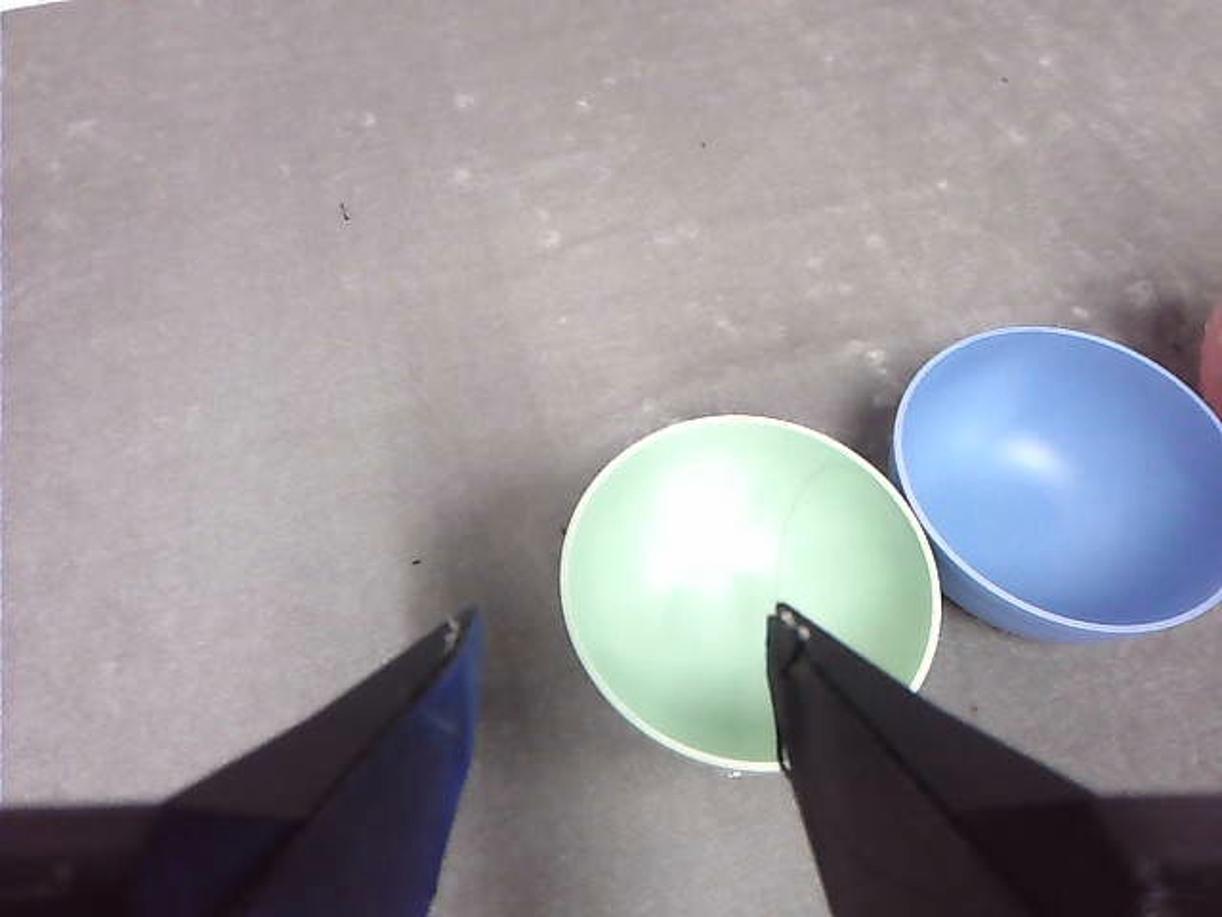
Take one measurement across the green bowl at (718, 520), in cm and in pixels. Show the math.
Actual size ≈ 14.4 cm
Edges: (590, 673), (897, 494)
Size in pixels = sqrt((897 - 590)^2 + (673 - 494)^2) = 355 px
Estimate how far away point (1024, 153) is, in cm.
57.2
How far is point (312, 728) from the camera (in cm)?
9.3
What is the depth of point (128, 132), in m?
0.584
